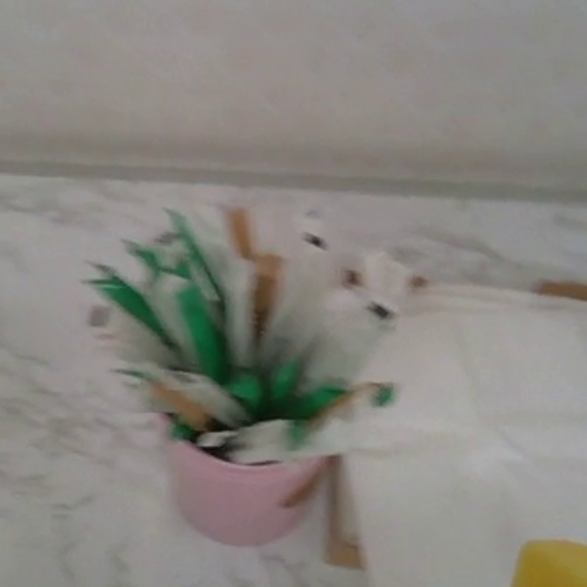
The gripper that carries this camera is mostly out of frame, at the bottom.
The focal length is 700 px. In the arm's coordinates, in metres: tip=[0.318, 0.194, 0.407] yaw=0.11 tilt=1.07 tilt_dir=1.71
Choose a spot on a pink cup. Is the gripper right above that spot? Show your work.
Pink cup: at (241, 494)
Where the gripper would land: below the image
Offset right in the image ≈ 0.006 m
Offset up in the image ≈ 0.111 m
Image right, in the arm's axes = (cos(yaw), sin(yaw)) = (cos(0.11), sin(0.11)) = (0.994, 0.110)
Image up, in the arm's axes = (-sin(yaw), cos(yaw)) = (-0.110, 0.994)
Move = offset right × image right + offset up × image up = 0.006 × (0.994, 0.110) + 0.111 × (-0.110, 0.994) = (-0.006, 0.111) m
New position = tip + move = (0.318, 0.194) + (-0.006, 0.111) = (0.312, 0.305) m
Length of the move = √((-0.006)² + 0.111²) = 0.111 m
Lined up (within 0.02 m)? 0.111 ≥ 0.02, so no
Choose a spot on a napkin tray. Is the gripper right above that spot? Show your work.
Napkin tray: at (505, 442)
Where the gripper would land: below the image
Offset right in the image ≈ 0.183 m
Offset up in the image ≈ 0.168 m
Image right, in the arm's axes = (cos(yaw), sin(yaw)) = (cos(0.11), sin(0.11)) = (0.994, 0.110)
Image up, in the arm's axes = (-sin(yaw), cos(yaw)) = (-0.110, 0.994)
Move = offset right × image right + offset up × image up = 0.183 × (0.994, 0.110) + 0.168 × (-0.110, 0.994) = (0.163, 0.187) m
New position = tip + move = (0.318, 0.194) + (0.163, 0.187) = (0.481, 0.381) m
Length of the move = √(0.163² + 0.187²) = 0.248 m
Lined up (within 0.02 m)? 0.248 ≥ 0.02, so no
